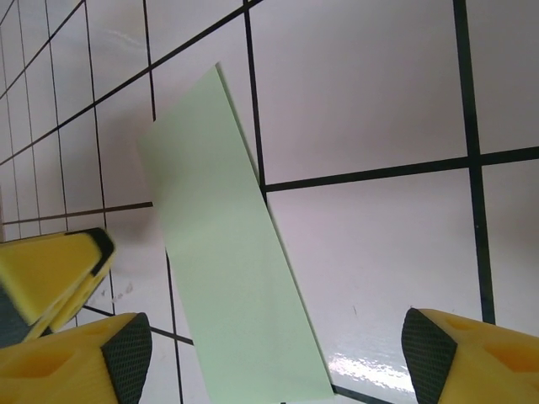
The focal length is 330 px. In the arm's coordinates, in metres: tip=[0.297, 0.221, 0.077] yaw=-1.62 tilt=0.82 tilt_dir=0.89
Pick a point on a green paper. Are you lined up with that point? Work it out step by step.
Green paper: pixel (257, 349)
Going straight down, the gripper lands at: (376, 282)
Error right in the image ~ -0.073 m
Error up in the image ~ -0.050 m
Image right, in the arm's axes = (cos(yaw), sin(yaw)) = (cos(-1.62), sin(-1.62)) = (-0.049, -0.999)
Image up, in the arm's axes = (-sin(yaw), cos(yaw)) = (0.999, -0.049)
Move = error right * image right + error up * image up = -0.073 * (-0.049, -0.999) + (-0.050) * (0.999, -0.049) = (-0.046, 0.075) m
Goal = tip + move = (0.297, 0.221) + (-0.046, 0.075) = (0.251, 0.296) m
Length of the move = sqrt((-0.046)**2 + 0.075**2) = 0.088 m
Lined up (within 0.02 m)? 0.088 >= 0.02, so no
